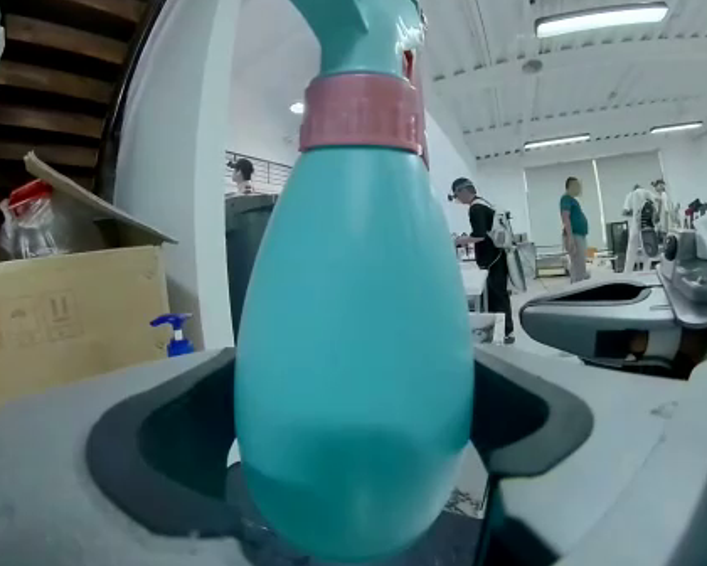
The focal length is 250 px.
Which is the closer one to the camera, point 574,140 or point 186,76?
point 186,76

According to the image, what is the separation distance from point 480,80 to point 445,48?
0.598 metres

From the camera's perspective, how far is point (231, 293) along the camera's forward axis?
951 mm

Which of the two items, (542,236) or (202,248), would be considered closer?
(202,248)

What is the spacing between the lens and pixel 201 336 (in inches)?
25.82

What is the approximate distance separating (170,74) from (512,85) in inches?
137.22

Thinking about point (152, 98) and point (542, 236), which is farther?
point (542, 236)

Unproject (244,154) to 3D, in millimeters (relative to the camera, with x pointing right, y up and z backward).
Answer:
(-2803, 3211, -5585)

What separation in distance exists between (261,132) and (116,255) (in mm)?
7111

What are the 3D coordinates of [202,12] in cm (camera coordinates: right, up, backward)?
(-57.7, 98.3, -52.2)

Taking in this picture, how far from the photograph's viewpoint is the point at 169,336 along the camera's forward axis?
370 millimetres

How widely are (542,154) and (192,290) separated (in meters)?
6.353

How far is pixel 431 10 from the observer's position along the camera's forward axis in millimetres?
1225

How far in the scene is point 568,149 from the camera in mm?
3949

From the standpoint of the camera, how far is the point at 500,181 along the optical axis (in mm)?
4855

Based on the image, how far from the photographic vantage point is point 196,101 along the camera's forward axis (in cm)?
55.0

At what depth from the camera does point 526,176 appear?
4.665 metres

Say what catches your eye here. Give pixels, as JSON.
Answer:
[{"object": "bottle", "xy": [352, 359]}]
